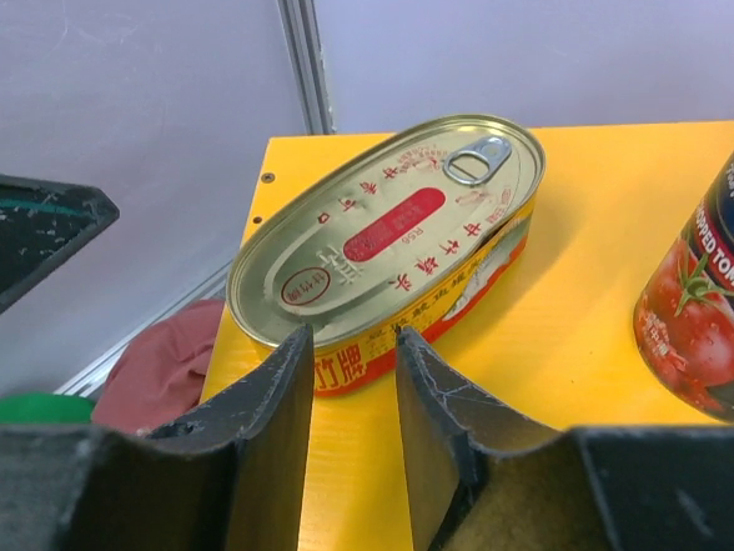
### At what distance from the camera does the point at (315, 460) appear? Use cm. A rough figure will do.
18 cm.

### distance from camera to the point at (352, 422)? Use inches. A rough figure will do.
7 in.

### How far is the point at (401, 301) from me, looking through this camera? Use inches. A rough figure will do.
7 in.

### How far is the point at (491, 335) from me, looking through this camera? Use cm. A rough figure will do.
21 cm.

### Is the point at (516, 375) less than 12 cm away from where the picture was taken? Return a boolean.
False

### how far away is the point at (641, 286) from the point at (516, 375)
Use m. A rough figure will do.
0.07 m.

